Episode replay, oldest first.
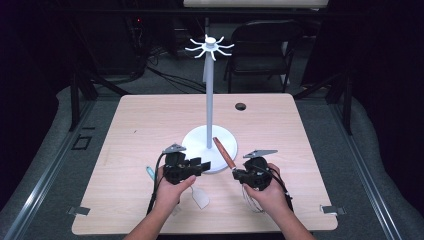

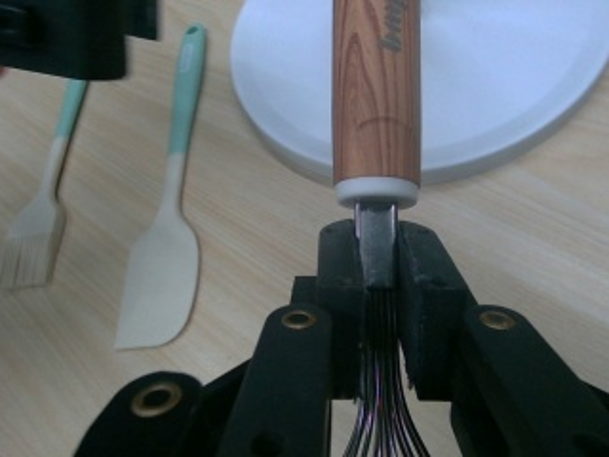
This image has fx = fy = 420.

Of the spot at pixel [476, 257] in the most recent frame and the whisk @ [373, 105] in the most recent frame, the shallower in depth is the whisk @ [373, 105] in the most recent frame.
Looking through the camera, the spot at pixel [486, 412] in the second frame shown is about 6.2 centimeters away.
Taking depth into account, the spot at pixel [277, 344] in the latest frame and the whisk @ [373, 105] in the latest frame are 4.6 centimeters apart.
